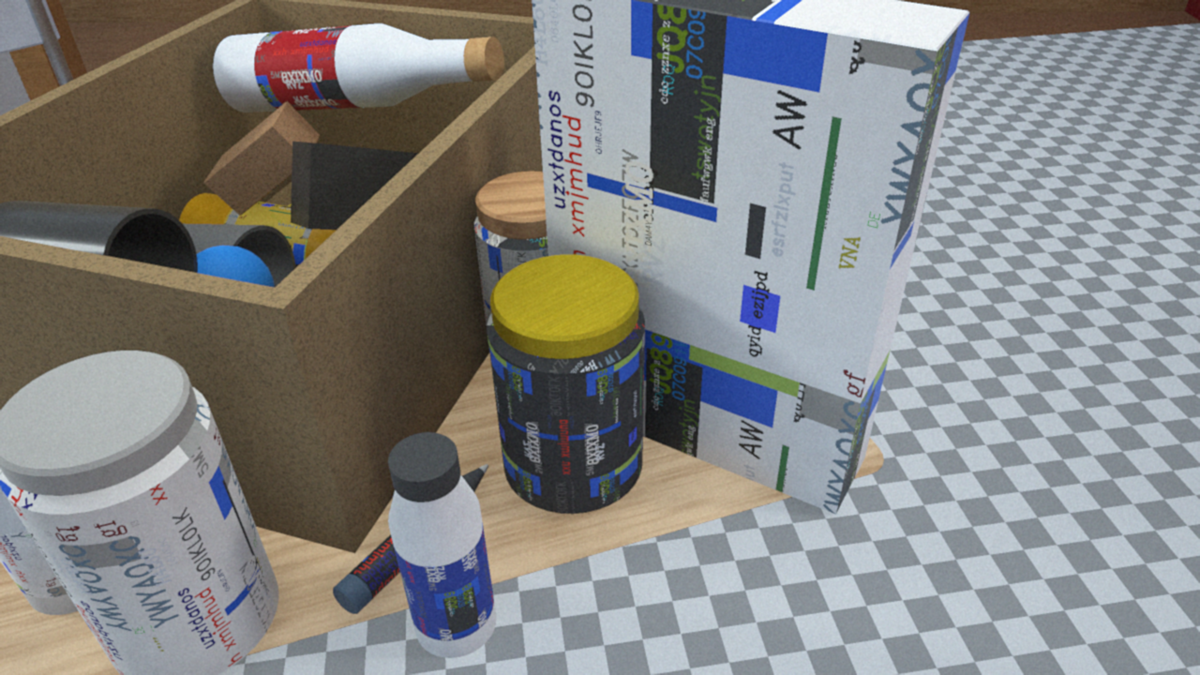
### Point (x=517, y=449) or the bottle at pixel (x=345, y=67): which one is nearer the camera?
point (x=517, y=449)

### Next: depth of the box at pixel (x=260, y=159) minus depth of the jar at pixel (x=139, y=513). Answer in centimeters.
29.4

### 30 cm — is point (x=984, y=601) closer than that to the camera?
No

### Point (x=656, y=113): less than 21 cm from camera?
No

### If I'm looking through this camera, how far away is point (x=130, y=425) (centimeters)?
35.9

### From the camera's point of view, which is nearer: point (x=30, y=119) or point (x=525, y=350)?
point (x=525, y=350)

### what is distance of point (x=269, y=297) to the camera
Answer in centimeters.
39.9

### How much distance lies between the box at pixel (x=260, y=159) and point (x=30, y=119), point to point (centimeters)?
14.4

